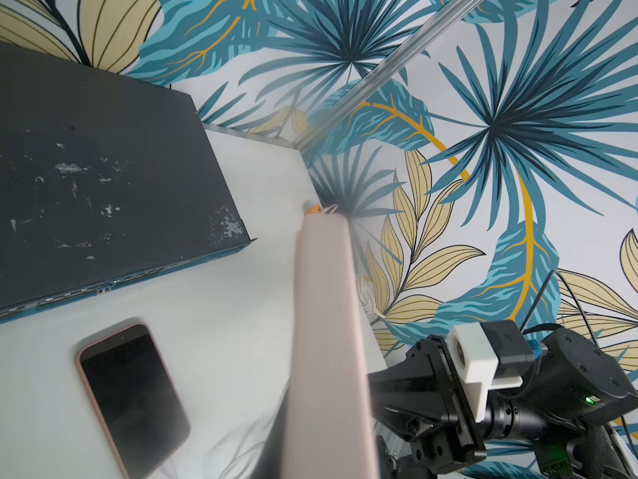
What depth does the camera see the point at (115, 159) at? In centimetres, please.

Approx. 35.1 cm.

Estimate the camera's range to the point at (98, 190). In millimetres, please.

Approx. 323 mm.

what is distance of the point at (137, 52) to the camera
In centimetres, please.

Approx. 39.0 cm.

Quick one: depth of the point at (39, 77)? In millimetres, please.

Approx. 317 mm.

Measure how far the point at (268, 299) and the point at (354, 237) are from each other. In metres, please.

Approx. 0.384 m.

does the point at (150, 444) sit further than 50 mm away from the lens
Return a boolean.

True

